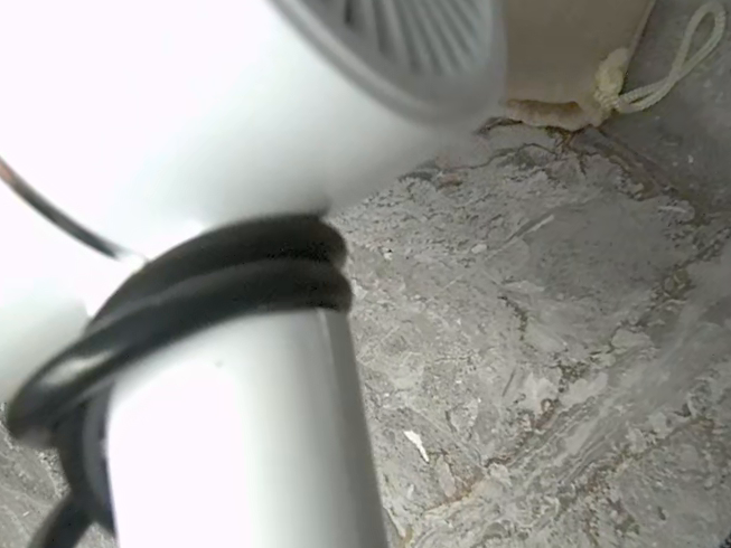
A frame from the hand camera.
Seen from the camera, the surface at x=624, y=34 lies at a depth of 31.2 centimetres.
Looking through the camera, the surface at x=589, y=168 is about 30.9 centimetres away.
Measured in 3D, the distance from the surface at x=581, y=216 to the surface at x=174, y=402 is 25.5 centimetres.
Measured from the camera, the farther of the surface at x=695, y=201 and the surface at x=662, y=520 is the surface at x=695, y=201.
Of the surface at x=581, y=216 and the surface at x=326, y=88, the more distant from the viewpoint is the surface at x=581, y=216.
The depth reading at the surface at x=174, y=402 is 6.9 centimetres.
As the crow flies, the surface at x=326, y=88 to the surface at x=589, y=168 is 26.4 centimetres.
